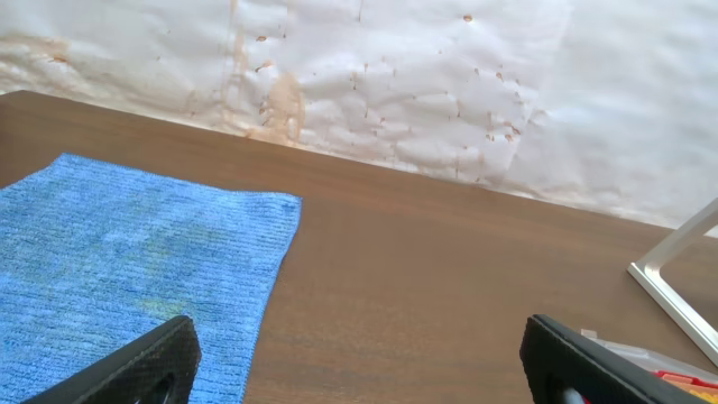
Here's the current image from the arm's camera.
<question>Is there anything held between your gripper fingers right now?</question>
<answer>No, the fingers are open with nothing held between them.</answer>
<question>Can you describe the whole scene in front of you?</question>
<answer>A brown wooden-looking table stands against a white, wrinkled covering with brownish stains. A ribbed blue cloth lies on the left, and a silver metal frame stands at the right edge. Part of a clear package with red and orange colours shows at the lower right, and two dark gripper fingers reach in from the bottom.</answer>
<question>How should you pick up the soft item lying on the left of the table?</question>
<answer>Pinch a corner and lift gently.</answer>
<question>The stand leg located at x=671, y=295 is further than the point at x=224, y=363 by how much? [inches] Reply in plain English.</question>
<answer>The stand leg located at x=671, y=295 is farther from the camera than the point at x=224, y=363 by 7.0 inches.</answer>
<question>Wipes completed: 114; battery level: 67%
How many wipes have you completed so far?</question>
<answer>I have completed 114 wipes.</answer>
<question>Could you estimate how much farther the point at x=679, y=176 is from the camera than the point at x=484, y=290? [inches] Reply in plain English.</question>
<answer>Depth-wise, the point at x=679, y=176 exceeds the point at x=484, y=290 by 8.7 inches.</answer>
